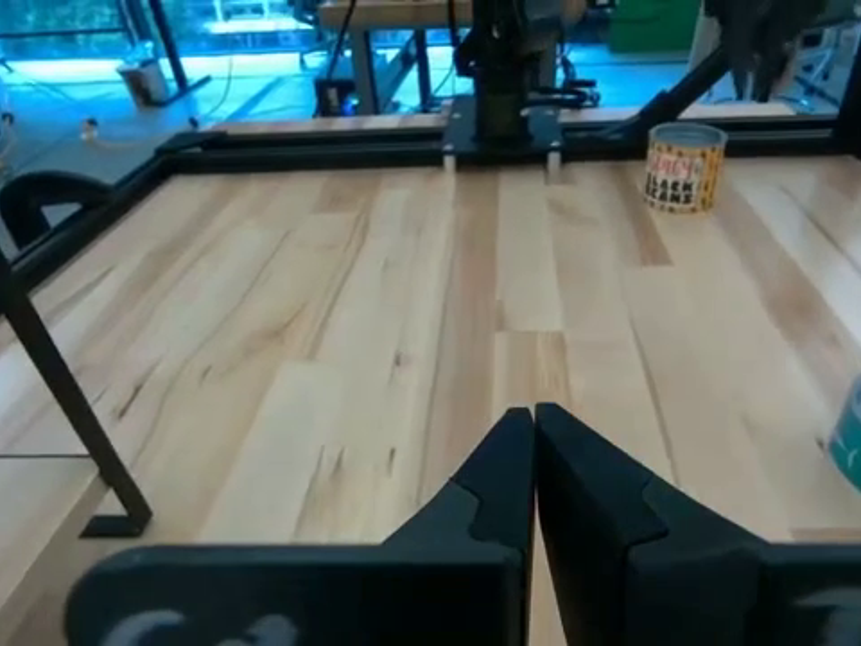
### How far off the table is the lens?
225 millimeters

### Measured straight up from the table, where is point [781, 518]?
0 millimeters

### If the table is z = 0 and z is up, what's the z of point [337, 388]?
0 millimeters

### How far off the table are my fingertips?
144 millimeters

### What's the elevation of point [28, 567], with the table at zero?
45 millimeters

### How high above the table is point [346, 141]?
16 millimeters

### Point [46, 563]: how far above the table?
41 millimeters

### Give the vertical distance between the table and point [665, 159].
43 millimeters

